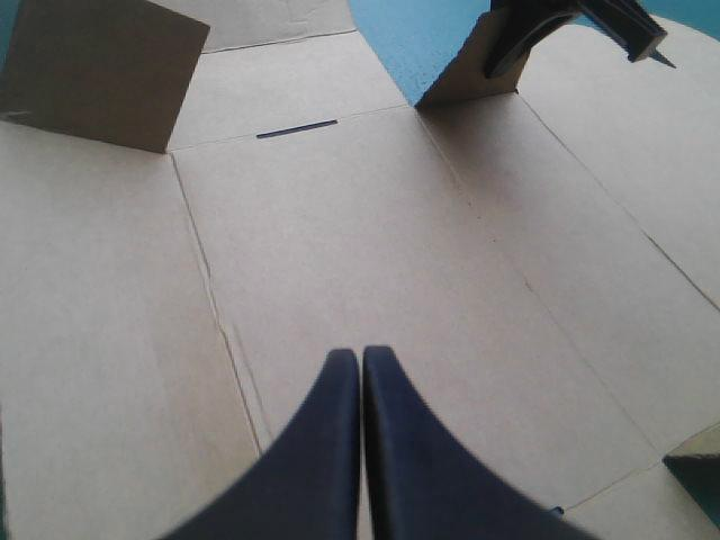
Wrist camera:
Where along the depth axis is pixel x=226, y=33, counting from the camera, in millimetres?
569

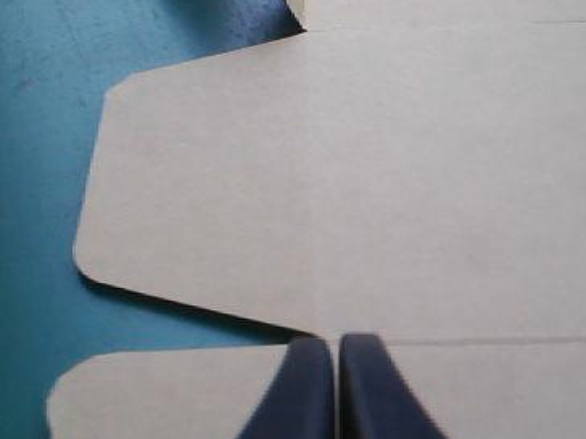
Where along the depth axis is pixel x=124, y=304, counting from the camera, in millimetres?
329

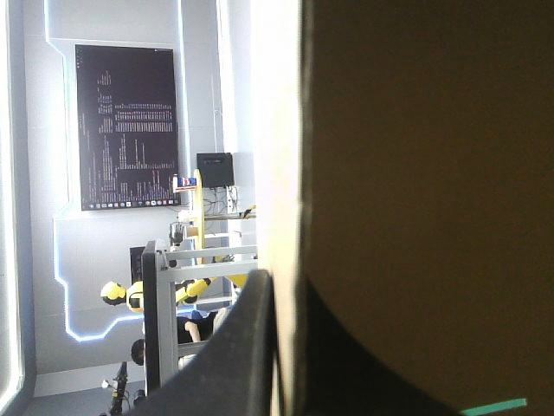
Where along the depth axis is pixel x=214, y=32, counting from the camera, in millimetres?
5848

